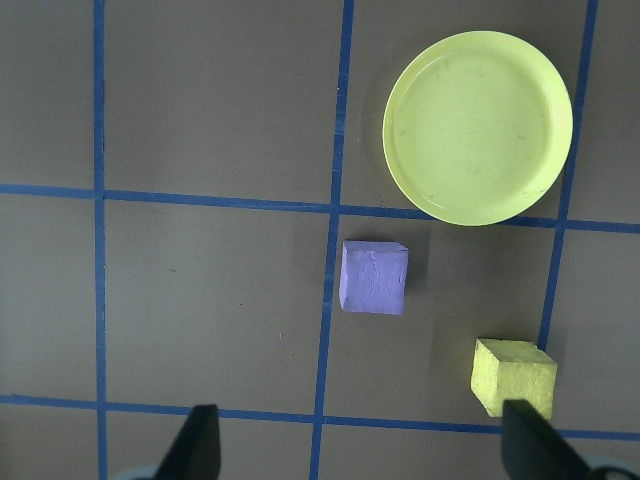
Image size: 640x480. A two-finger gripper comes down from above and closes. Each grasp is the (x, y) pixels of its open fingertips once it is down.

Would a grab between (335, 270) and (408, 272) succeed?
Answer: Yes

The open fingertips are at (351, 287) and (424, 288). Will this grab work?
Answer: No

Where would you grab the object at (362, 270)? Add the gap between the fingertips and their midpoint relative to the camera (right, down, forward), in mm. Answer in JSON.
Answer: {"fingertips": [[332, 271], [410, 275]], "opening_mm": 78, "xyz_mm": [47, 34, 460]}

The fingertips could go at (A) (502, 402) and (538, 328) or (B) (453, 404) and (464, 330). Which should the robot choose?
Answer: A

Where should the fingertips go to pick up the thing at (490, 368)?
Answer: [[508, 400], [516, 330]]

